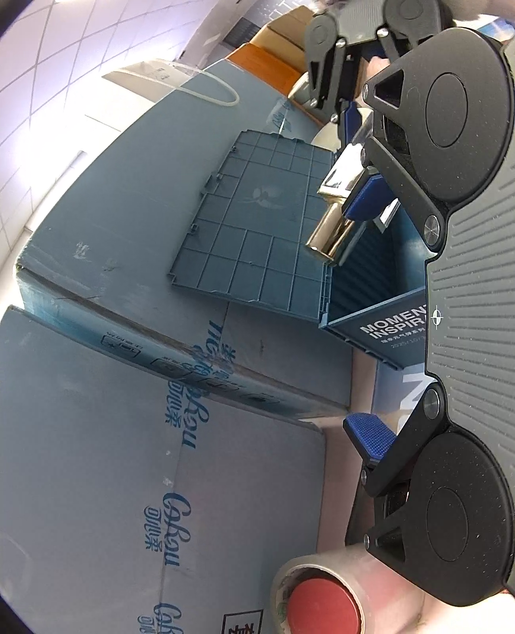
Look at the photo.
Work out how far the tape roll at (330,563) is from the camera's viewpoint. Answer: 12.8 cm
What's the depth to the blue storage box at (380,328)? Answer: 16.5 cm
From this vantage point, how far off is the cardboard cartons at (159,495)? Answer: 14.6 cm
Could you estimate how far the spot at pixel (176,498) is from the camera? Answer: 15.1 cm
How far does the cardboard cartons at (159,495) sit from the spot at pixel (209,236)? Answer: 17.0 cm
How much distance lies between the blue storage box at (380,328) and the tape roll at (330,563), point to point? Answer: 14.8 cm
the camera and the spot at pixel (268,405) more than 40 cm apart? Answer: no
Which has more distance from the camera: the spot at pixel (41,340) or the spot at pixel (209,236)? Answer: the spot at pixel (209,236)
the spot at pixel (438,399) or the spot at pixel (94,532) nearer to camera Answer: the spot at pixel (438,399)
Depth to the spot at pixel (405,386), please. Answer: 20.9 cm
